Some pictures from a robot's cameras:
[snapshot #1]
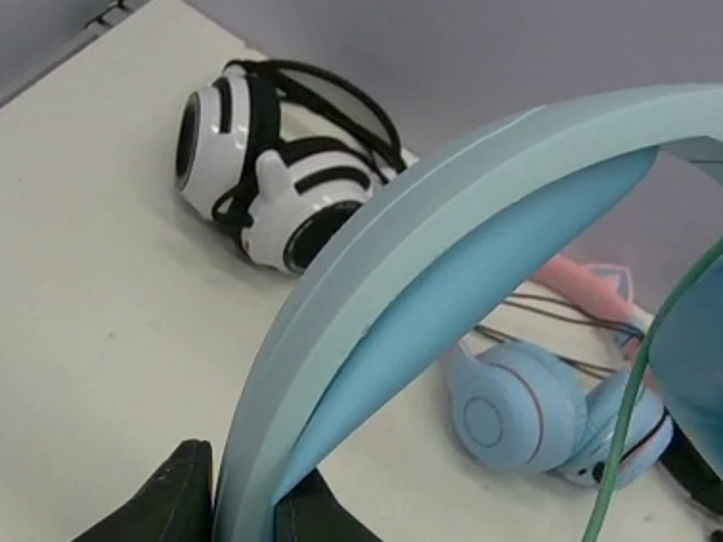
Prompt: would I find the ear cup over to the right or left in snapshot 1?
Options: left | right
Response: right

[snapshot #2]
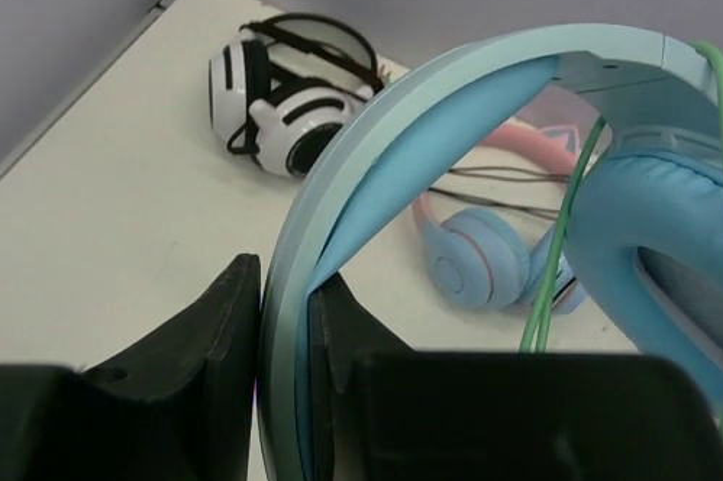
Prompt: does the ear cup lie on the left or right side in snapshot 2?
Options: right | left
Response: right

